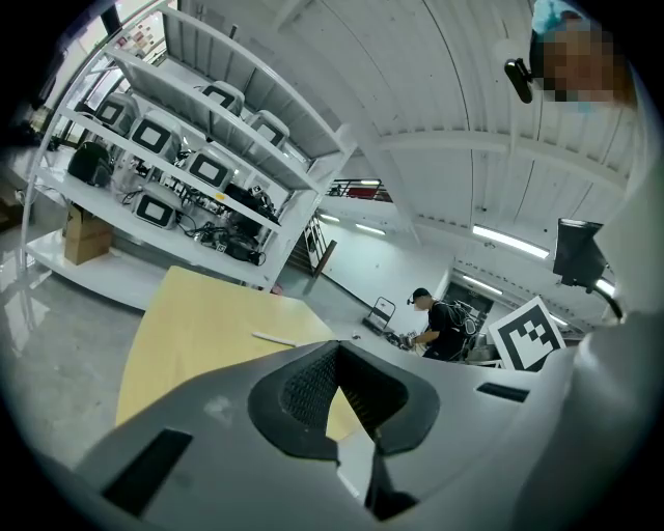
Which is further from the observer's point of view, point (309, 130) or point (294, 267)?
point (294, 267)

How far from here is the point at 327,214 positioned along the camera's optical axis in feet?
20.194

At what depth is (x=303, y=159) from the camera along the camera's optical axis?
147.3 centimetres

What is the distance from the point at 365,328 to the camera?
11.286ft

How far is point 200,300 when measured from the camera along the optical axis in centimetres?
35.2

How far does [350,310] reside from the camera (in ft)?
12.298

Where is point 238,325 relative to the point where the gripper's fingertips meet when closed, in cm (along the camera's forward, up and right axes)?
(25.0, -9.9, -26.1)

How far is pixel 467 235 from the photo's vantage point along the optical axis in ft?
8.108

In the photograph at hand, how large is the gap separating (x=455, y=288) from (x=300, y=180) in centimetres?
619.7

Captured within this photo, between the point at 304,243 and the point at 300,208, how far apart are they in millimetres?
3805

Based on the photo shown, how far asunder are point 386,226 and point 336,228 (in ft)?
7.151

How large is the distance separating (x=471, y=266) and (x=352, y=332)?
387.8 cm

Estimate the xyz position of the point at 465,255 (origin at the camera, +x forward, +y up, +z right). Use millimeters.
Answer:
(3438, 296, 3414)

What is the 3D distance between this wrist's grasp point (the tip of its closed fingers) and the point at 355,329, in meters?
3.188

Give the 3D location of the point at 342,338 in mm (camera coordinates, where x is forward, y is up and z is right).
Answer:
(2335, -1125, 123)

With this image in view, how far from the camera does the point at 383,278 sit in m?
4.622

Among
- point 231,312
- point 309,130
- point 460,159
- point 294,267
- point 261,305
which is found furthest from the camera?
point 294,267

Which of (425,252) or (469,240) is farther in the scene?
(425,252)

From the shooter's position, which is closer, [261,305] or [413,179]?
[261,305]

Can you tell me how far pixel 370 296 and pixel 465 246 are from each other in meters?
2.896

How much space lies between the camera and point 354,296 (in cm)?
502.1

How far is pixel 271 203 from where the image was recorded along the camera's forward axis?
3.897ft

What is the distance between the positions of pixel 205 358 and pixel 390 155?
2.891 m

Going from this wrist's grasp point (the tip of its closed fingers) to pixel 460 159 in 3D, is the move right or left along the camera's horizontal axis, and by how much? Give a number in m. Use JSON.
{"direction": "right", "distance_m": 1.547}

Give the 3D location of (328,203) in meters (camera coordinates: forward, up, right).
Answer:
(5.634, 2.362, -0.248)

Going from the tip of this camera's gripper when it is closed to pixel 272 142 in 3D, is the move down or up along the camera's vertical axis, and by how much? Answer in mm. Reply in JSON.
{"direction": "up", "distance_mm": 904}

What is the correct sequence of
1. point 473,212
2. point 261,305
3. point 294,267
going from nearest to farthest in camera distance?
point 261,305
point 473,212
point 294,267
